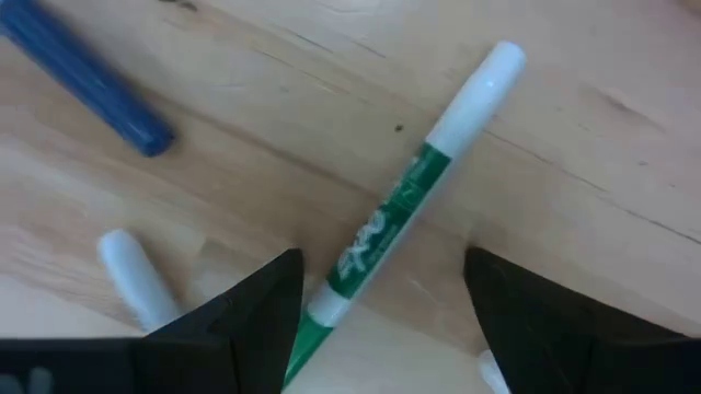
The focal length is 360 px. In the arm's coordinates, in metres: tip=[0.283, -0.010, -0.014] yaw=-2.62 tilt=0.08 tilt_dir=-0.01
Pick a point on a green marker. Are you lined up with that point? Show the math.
Green marker: pixel (400, 230)
Going straight down, the gripper lands at: (385, 259)
Error right in the picture ≈ 0.004 m
Error up in the picture ≈ 0.013 m
Picture right, in the arm's axes = (cos(yaw), sin(yaw)) = (cos(-2.62), sin(-2.62)) = (-0.867, -0.498)
Picture up, in the arm's axes = (-sin(yaw), cos(yaw)) = (0.498, -0.867)
Move = error right × picture right + error up × picture up = 0.004 × (-0.867, -0.498) + 0.013 × (0.498, -0.867) = (0.003, -0.013) m
New position = tip + move = (0.283, -0.010) + (0.003, -0.013) = (0.286, -0.023) m
Length of the move = √(0.003² + (-0.013)²) = 0.013 m
Lined up (within 0.02 m)? 0.013 < 0.02, so yes
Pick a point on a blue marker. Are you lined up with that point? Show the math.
Blue marker: pixel (88, 79)
Going straight down, the gripper lands at: (385, 259)
Error right in the picture ≈ -0.078 m
Error up in the picture ≈ 0.053 m
Picture right, in the arm's axes = (cos(yaw), sin(yaw)) = (cos(-2.62), sin(-2.62)) = (-0.867, -0.498)
Picture up, in the arm's axes = (-sin(yaw), cos(yaw)) = (0.498, -0.867)
Move = error right × picture right + error up × picture up = -0.078 × (-0.867, -0.498) + 0.053 × (0.498, -0.867) = (0.094, -0.007) m
New position = tip + move = (0.283, -0.010) + (0.094, -0.007) = (0.377, -0.017) m
Length of the move = √(0.094² + (-0.007)²) = 0.094 m
Lined up (within 0.02 m)? 0.094 ≥ 0.02, so no
